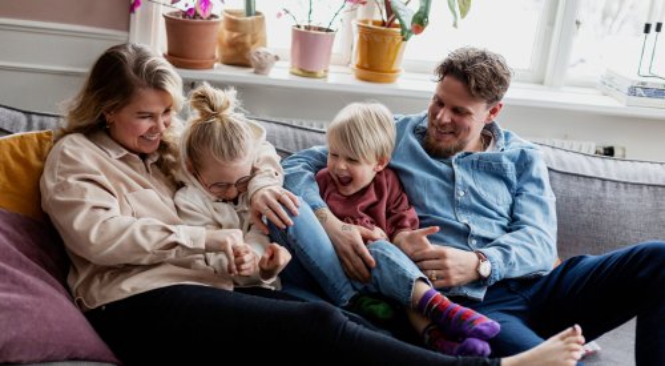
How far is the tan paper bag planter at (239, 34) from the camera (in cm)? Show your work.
Endpoints: (242, 9), (242, 66)
True size ≈ 19.9 cm
Size in the image = 66 - 9 = 57 px
Focal length ≈ 880 px
Depth = focal length · true size / size in the image = 880 · 19.9 / 57 = 307.2 cm
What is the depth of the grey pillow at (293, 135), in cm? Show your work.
Endpoints: (253, 119), (324, 133)
True size ≈ 21.6 cm
Size in the image = √((324 - 253)² + (133 - 119)²) = 72 px
Depth = focal length · true size / size in the image = 880 · 21.6 / 72 = 264.0 cm
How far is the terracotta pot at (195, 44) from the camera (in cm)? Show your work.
Endpoints: (178, 13), (178, 68)
True size ≈ 18.2 cm
Size in the image = 68 - 13 = 55 px
Depth = focal length · true size / size in the image = 880 · 18.2 / 55 = 291.2 cm
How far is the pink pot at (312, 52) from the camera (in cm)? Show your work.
Endpoints: (312, 25), (312, 78)
True size ≈ 18.1 cm
Size in the image = 78 - 25 = 53 px
Depth = focal length · true size / size in the image = 880 · 18.1 / 53 = 300.5 cm
